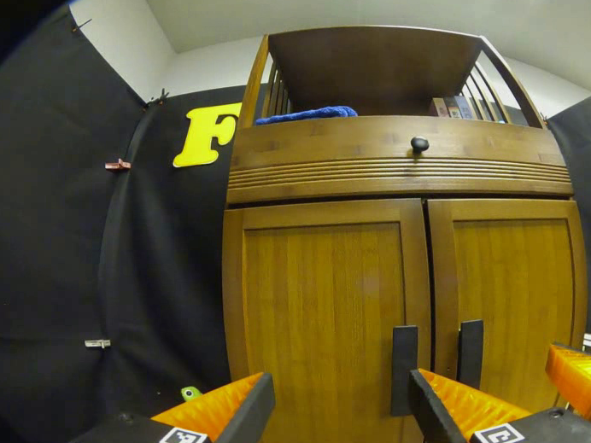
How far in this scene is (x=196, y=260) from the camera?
0.874 meters

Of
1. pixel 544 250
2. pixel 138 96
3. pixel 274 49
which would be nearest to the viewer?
pixel 544 250

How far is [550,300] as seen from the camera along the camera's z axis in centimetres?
26.1

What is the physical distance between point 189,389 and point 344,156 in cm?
61.0

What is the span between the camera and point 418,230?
13.30 inches

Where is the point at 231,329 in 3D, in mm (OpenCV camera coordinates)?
(-96, 168, 350)

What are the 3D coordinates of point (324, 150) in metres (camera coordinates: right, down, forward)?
(0.041, -0.123, 0.402)

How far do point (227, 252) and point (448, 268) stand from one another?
1.005ft

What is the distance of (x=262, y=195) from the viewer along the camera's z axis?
1.298ft

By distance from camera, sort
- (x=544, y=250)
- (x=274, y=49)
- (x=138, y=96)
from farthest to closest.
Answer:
(x=138, y=96) > (x=274, y=49) > (x=544, y=250)

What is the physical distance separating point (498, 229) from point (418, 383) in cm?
31.4

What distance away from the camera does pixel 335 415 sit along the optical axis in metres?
0.298

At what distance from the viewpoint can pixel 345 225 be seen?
360 mm

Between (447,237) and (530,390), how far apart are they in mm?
335

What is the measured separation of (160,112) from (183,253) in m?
0.771

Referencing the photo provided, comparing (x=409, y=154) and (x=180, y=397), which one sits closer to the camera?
(x=409, y=154)

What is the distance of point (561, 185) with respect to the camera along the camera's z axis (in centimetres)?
28.6

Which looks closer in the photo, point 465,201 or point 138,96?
point 465,201

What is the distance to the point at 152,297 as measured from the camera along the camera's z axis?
838 millimetres

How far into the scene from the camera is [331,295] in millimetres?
343

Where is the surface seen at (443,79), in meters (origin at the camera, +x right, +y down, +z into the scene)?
(0.438, -0.530, 0.664)

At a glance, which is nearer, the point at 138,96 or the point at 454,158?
the point at 454,158

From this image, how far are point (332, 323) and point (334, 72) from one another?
0.790m
